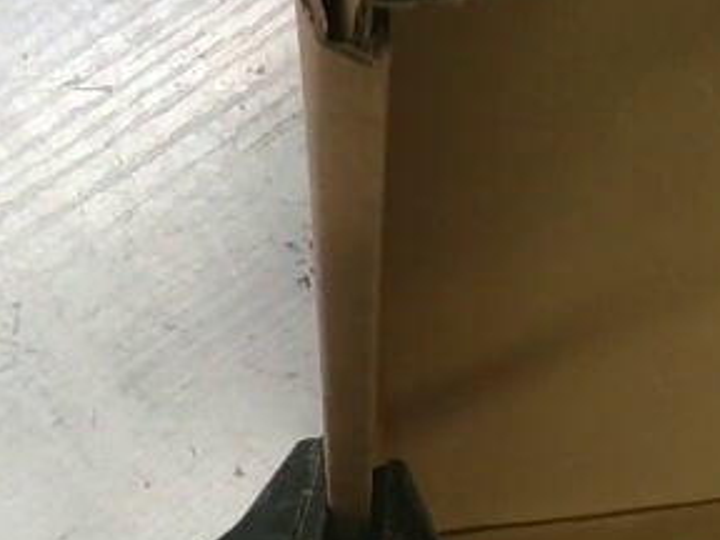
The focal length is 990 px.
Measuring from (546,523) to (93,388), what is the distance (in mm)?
113

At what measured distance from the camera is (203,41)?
0.724 feet

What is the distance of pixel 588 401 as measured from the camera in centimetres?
20.3

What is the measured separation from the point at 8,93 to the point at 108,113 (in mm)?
22

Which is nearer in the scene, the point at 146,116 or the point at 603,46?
the point at 603,46

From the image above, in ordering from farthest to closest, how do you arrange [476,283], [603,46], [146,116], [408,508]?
[146,116] → [476,283] → [603,46] → [408,508]

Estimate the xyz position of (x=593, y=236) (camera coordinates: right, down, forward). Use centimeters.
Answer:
(4.2, -0.6, 17.8)

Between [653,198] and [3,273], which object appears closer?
[653,198]

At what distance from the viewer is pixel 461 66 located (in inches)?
6.13

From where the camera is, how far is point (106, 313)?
0.764 ft

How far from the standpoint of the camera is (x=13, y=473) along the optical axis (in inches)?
9.48

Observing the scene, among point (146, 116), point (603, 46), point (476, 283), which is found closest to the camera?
point (603, 46)

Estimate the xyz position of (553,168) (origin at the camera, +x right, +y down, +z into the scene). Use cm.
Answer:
(3.3, -1.7, 16.9)

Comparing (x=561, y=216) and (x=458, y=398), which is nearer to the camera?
(x=561, y=216)

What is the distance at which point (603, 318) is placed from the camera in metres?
0.190

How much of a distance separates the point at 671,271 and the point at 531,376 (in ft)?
0.114

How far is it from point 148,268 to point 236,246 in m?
0.021

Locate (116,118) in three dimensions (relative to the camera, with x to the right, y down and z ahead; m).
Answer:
(-0.054, -0.033, 0.224)

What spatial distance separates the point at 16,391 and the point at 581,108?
0.494 feet

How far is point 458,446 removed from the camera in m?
0.209

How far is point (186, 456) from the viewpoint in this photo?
241 millimetres

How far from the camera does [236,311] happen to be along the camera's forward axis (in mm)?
233
